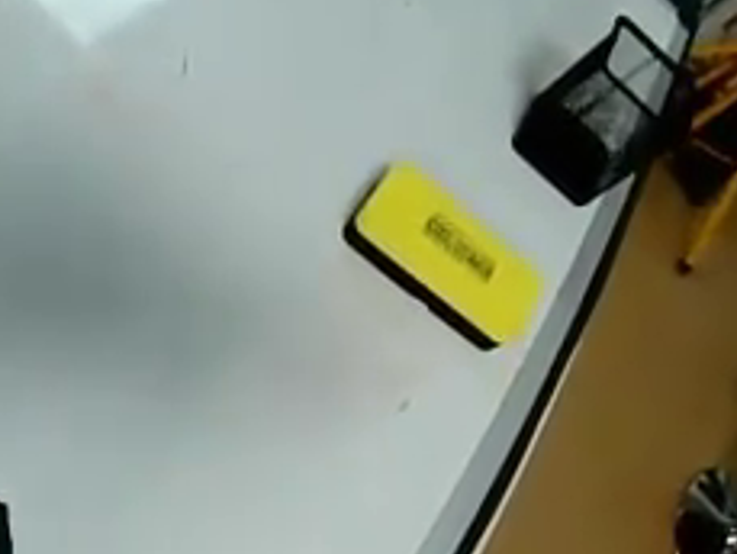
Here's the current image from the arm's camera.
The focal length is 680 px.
Q1. How far back from the lens is the eraser at pixel [445, 252], in centimeters? Answer in JSON.
A1. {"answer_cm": 35.9}

Q2. Measure the eraser at pixel [445, 252] for me, longest side. Use centimeters. Answer in JSON.
A2. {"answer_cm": 11.6}

